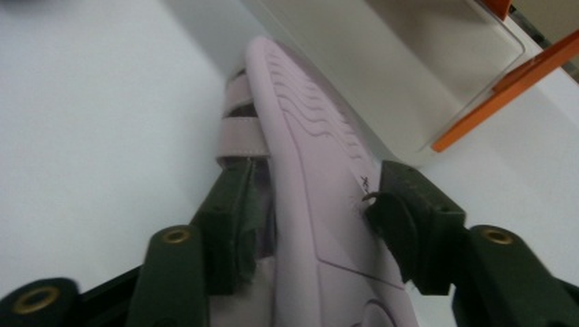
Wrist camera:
From this vantage point, how far off is pixel (66, 220)? Give it in cm. Reply in plain English. The depth is 12.0 cm.
From this vantage point, how far off is pixel (92, 244)? Give it in cm. Reply in plain English. The depth is 11.9 cm.
From this vantage point, how far off is pixel (564, 150)? Give it in cm. Reply in plain English. The depth is 26.8 cm.
From this vantage point, how far off is pixel (575, 228)? Give it in cm. Reply in plain English. The depth is 22.8 cm.
From this vantage point, how far off is pixel (182, 192)? Give it in cm. Reply in plain English. The depth is 14.0 cm.
